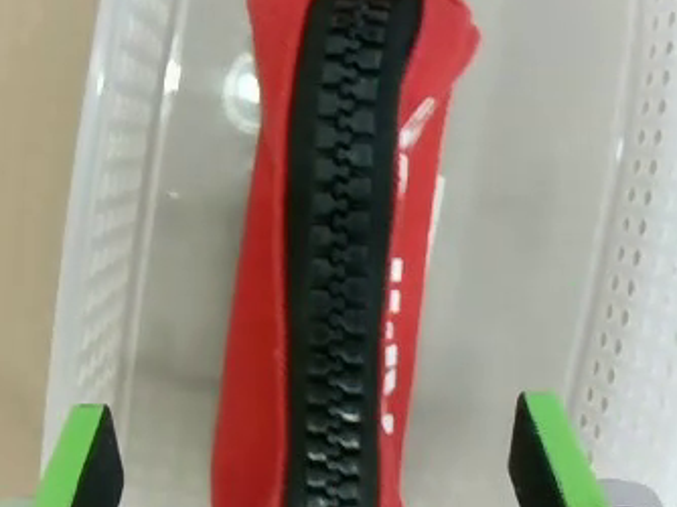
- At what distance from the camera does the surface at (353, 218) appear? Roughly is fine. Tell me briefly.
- Its depth is about 7 inches.
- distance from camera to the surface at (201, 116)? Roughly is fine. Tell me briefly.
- Maybe 11 inches.
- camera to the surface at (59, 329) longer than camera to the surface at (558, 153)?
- no
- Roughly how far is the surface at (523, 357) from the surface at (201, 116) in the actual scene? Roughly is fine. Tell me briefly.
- About 6 inches.
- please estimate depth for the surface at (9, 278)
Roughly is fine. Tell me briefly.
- Somewhere near 11 inches.
